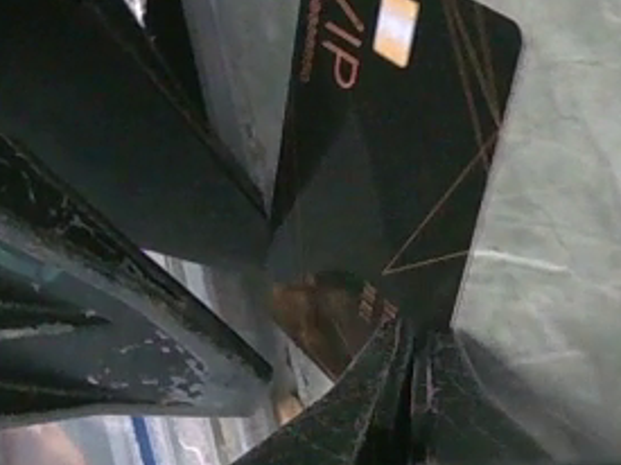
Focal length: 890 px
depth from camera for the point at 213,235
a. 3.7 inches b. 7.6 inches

b

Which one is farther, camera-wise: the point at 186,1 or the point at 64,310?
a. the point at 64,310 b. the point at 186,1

b

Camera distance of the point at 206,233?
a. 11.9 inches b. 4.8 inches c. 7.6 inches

c

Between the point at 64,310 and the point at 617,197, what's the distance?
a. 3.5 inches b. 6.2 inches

a

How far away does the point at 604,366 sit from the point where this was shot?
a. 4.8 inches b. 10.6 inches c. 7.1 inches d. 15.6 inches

a

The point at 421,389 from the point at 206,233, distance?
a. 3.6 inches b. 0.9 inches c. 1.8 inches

a

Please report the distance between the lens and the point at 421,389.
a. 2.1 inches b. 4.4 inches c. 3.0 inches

b

